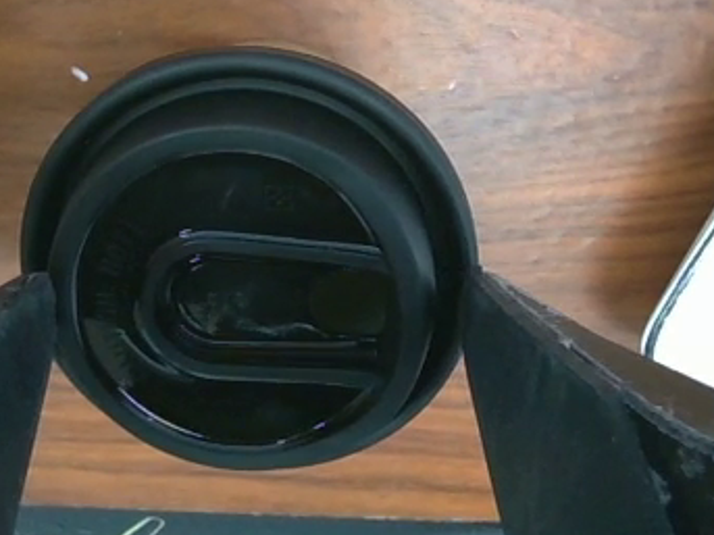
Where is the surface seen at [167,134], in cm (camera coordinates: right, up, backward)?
(-3.3, 2.3, -13.9)

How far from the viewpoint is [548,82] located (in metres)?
0.246

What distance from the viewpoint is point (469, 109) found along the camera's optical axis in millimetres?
247

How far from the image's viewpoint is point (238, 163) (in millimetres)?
143

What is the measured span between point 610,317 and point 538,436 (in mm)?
180

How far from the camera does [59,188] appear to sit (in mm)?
154

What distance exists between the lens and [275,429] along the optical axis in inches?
6.44

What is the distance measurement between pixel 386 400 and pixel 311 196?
0.041m

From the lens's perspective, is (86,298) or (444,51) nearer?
(86,298)

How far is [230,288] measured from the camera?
0.502 ft

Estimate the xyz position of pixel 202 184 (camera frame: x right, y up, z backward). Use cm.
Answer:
(-2.8, 1.5, -14.4)

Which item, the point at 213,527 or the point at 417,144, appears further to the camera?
the point at 213,527

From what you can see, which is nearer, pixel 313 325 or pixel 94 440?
pixel 313 325

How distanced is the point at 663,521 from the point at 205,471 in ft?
0.774

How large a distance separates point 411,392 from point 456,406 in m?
0.137

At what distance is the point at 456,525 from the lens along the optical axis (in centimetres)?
32.1

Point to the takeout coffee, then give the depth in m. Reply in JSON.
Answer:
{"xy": [246, 284], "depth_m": 0.153}

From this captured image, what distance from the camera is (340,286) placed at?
0.505 ft
